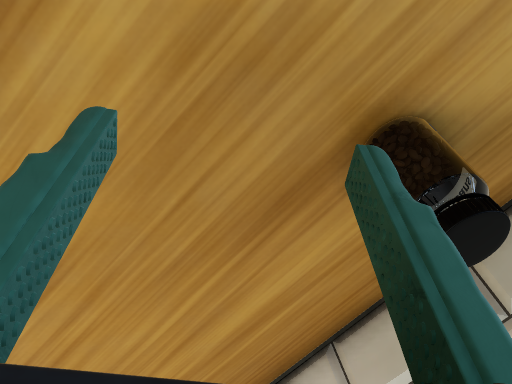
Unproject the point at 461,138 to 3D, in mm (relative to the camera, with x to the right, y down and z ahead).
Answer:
(193, -50, 451)

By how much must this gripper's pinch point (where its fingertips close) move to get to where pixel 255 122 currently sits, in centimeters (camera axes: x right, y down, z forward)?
(0.6, -4.0, 21.6)

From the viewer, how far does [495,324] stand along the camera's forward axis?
0.096m

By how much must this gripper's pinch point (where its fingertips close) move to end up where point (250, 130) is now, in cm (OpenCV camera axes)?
(0.2, -3.4, 21.9)

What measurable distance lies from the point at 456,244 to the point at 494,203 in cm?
3.9

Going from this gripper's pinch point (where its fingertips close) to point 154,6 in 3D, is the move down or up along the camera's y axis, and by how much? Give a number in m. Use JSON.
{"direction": "up", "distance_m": 0.103}

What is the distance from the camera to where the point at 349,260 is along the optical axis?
1.734ft

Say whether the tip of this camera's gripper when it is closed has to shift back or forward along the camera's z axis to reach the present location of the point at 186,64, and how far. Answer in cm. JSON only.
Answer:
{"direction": "forward", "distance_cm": 17.0}

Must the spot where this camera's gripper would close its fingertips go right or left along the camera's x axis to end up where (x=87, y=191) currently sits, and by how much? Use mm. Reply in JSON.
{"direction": "left", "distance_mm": 40}

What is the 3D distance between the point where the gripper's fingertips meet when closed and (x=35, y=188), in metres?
0.073

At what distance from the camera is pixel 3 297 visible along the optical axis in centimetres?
8.5

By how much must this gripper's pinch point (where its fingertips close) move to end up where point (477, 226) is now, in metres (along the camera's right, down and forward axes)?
(0.162, 0.039, 0.170)

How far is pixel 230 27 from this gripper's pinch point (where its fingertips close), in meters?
0.189

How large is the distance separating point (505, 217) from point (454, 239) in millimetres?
39

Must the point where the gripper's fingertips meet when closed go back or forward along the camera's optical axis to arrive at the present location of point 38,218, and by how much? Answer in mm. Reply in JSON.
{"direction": "back", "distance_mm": 65}

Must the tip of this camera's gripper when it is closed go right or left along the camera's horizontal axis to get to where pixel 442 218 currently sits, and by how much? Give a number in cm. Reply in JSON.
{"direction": "right", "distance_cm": 13.8}

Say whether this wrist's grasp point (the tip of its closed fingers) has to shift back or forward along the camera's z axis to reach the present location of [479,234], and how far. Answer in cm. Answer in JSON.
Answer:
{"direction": "forward", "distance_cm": 17.7}

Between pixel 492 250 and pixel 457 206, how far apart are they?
56 mm

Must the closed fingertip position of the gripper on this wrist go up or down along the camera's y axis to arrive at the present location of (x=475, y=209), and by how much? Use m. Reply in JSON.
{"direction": "down", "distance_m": 0.027}

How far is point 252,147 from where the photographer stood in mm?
398
